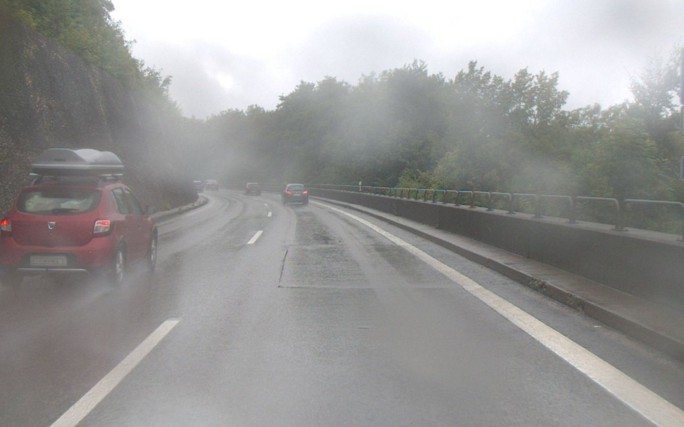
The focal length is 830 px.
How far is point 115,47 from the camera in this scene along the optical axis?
125 feet

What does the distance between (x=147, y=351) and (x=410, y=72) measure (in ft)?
222

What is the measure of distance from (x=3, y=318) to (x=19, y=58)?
15.6m

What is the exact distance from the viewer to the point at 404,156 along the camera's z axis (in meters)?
69.9

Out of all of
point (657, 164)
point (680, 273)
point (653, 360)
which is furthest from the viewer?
point (657, 164)

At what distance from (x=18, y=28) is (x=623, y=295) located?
69.1 feet

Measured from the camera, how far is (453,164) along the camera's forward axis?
177 feet

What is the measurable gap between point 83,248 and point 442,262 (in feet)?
25.3

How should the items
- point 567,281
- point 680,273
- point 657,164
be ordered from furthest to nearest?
point 567,281 > point 657,164 > point 680,273

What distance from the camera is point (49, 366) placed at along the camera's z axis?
1018cm

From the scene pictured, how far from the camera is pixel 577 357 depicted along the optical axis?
7.36 metres

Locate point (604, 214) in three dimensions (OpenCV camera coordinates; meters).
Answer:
(2.95, 0.00, 9.40)

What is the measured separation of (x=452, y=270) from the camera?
1448 cm

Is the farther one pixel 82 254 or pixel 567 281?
pixel 567 281

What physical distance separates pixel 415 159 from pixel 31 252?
60.7 meters

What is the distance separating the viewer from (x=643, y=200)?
9.27 m

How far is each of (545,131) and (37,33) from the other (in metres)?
21.6

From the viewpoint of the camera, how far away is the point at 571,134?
31.1ft

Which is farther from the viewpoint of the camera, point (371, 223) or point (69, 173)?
point (371, 223)

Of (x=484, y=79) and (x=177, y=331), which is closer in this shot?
(x=177, y=331)

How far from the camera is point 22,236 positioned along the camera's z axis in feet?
33.3

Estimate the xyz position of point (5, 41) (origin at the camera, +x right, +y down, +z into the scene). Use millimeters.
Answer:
(-9447, -4609, 22813)

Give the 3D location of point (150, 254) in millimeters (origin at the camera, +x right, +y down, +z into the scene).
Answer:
(-3082, 622, 13229)
